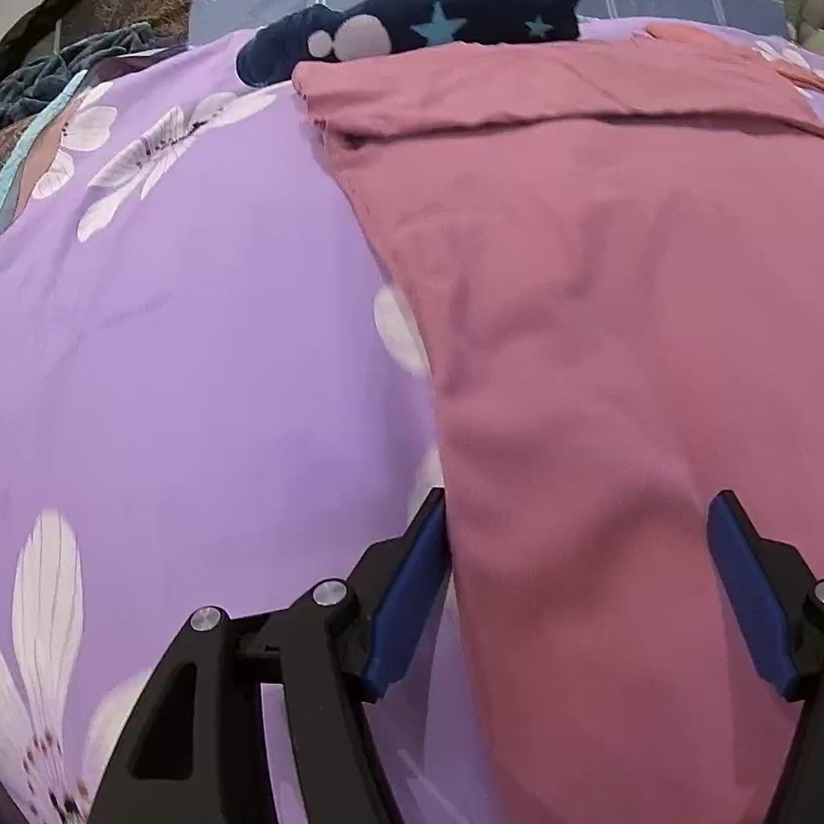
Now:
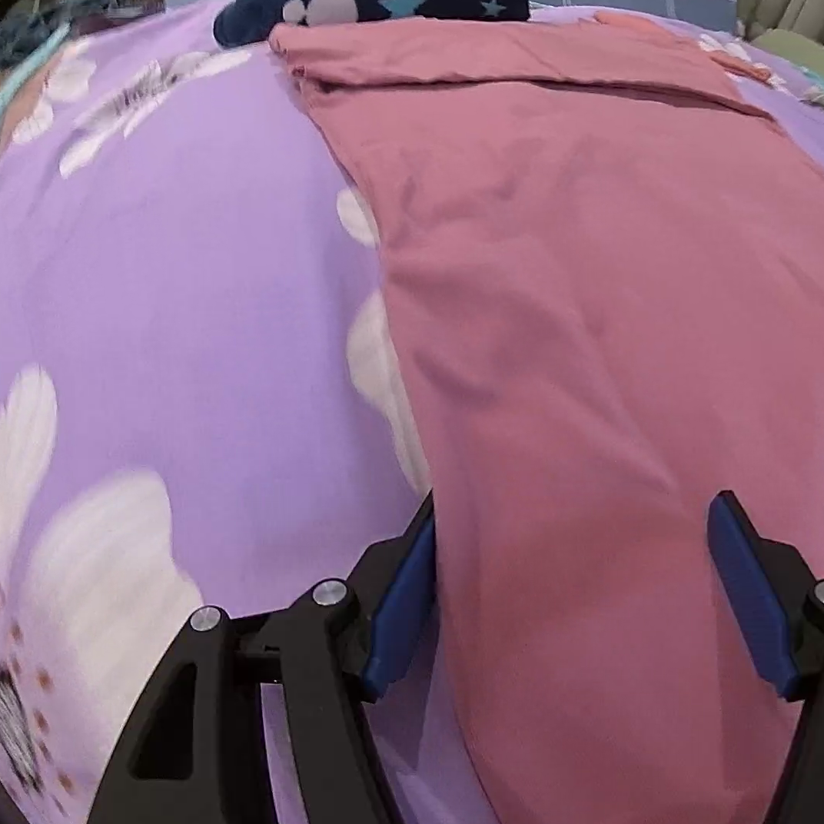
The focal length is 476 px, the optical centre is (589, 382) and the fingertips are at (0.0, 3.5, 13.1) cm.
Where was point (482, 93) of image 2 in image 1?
[539, 135]
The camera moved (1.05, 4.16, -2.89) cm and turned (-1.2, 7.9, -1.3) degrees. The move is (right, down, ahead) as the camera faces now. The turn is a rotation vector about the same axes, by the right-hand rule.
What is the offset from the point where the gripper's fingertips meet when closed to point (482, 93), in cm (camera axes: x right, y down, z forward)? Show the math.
Match in image 1: (539, 135)
Lens distortion: too large to triangulate
Depth: about 24.9 cm
Right of the camera: about -6.6 cm
Down from the camera: about -17.8 cm
Offset = (right, down, depth) - fingertips = (-6.6, -17.8, 24.9) - (0.0, 3.5, 13.1) = (-6.6, -21.3, 11.8) cm
If I closed now, would that point be between the fingertips? no
